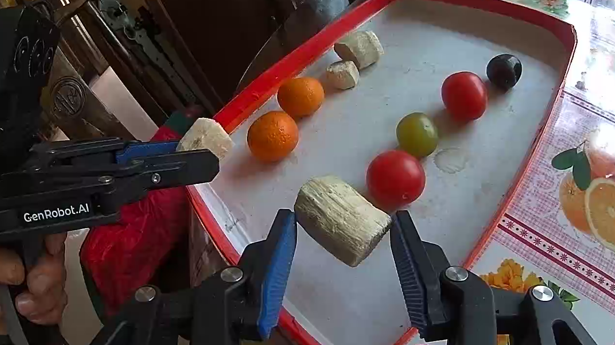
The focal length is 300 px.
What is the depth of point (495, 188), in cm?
15.6
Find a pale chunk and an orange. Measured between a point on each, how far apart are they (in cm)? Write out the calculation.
Pale chunk: at (334, 215), depth ≈ 11.1 cm
Orange: at (272, 136), depth ≈ 19.7 cm
Gap in the image plane ≈ 5.3 cm
Depth gap = 19.7 - 11.1 = 8.6 cm
Total distance = sqrt(gap in the image plane^2 + depth gap^2) = sqrt(5.3^2 + 8.6^2) = 10.1 cm
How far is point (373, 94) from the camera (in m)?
0.236
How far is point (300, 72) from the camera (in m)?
0.266
